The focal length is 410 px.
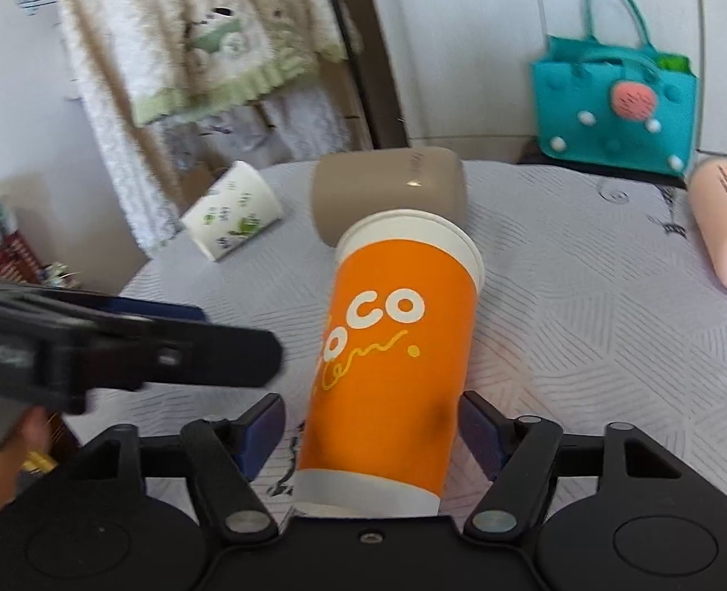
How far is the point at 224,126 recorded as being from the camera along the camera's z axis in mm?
1170

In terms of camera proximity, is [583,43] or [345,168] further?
[583,43]

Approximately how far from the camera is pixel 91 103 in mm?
693

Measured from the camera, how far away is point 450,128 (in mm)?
888

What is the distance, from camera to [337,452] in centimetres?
12.5

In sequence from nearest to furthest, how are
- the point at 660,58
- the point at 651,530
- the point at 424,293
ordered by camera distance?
1. the point at 651,530
2. the point at 424,293
3. the point at 660,58

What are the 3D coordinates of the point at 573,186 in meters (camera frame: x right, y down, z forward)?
(0.188, -0.099, 0.331)

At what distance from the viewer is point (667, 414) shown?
16.5cm

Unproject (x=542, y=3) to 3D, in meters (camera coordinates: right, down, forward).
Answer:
(0.345, -0.572, 0.610)

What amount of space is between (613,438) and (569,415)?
12.2 centimetres

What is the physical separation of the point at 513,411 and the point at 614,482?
0.464 ft

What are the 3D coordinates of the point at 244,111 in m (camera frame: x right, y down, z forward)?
(-0.360, -0.560, 1.144)

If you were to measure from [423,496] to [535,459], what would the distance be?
0.063m

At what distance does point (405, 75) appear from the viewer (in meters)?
0.836

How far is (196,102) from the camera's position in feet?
2.136

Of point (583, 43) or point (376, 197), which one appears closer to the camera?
point (376, 197)

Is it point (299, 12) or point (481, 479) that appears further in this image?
point (299, 12)

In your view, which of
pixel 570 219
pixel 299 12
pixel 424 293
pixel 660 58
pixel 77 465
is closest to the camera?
pixel 77 465

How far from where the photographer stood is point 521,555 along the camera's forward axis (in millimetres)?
46

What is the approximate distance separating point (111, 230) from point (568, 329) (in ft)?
4.695

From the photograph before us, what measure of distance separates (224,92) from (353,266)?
0.634 meters

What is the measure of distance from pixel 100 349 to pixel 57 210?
1.367 metres

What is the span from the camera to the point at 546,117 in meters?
0.622
